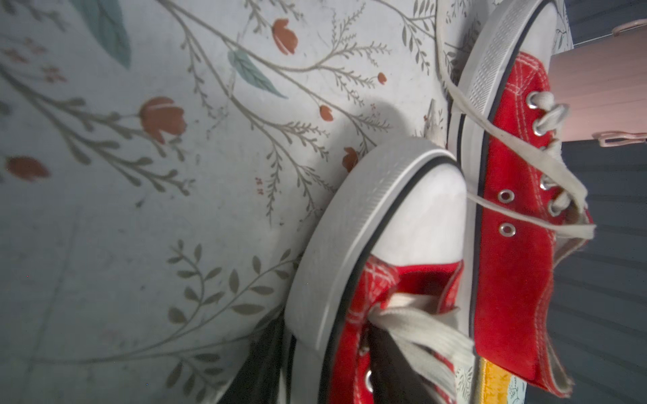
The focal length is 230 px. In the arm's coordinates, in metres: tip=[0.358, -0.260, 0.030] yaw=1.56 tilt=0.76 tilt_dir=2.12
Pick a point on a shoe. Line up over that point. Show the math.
Shoe: pixel (380, 268)
Going straight down, the gripper lands at: (322, 330)
Error right in the image ≈ 0.012 m
Error up in the image ≈ 0.028 m
Image right, in the arm's axes = (cos(yaw), sin(yaw)) = (cos(1.56), sin(1.56)) = (0.011, 1.000)
Image up, in the arm's axes = (-sin(yaw), cos(yaw)) = (-1.000, 0.011)
Move = error right × image right + error up × image up = 0.012 × (0.011, 1.000) + 0.028 × (-1.000, 0.011) = (-0.028, 0.012) m
Goal = tip + move = (0.358, -0.260) + (-0.028, 0.012) = (0.330, -0.248) m
Length of the move = √((-0.028)² + 0.012²) = 0.030 m
Lined up already (within 0.02 m)? 0.030 ≥ 0.02, so no
